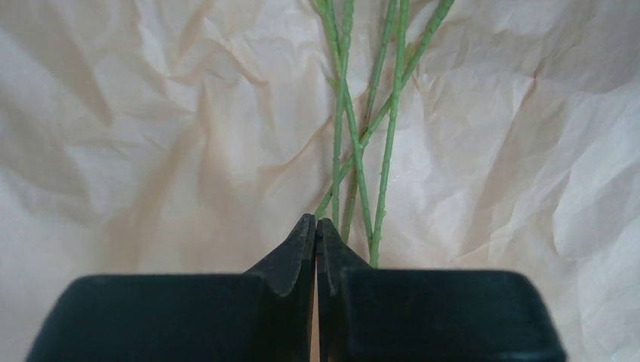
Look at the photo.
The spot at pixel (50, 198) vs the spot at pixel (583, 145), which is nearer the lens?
The spot at pixel (50, 198)
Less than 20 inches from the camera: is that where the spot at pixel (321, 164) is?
Yes
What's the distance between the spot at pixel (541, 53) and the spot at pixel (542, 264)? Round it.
5 inches
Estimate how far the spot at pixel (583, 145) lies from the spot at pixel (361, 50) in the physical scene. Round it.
6 inches
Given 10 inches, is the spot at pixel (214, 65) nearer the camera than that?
Yes
